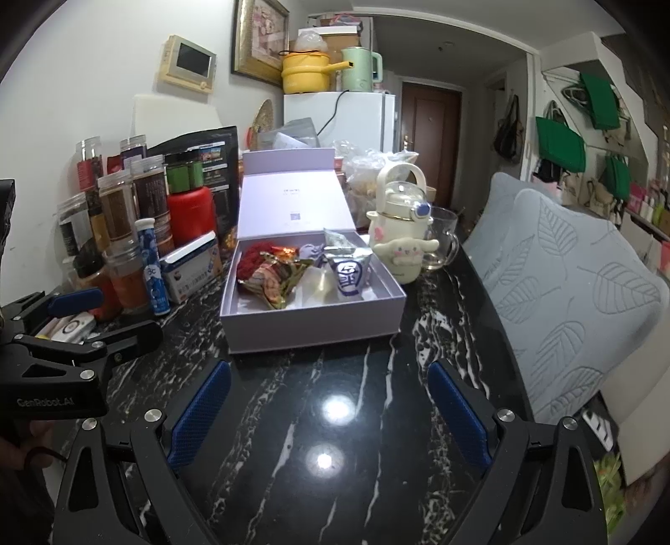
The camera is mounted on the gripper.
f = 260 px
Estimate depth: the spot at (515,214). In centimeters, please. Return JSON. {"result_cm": 45.8}
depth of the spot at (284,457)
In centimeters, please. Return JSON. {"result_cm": 19.0}
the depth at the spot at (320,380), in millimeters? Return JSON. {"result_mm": 268}
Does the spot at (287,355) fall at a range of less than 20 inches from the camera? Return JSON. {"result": true}
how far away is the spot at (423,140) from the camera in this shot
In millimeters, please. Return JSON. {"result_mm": 3244}
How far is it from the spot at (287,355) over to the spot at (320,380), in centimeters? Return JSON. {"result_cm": 5.3}
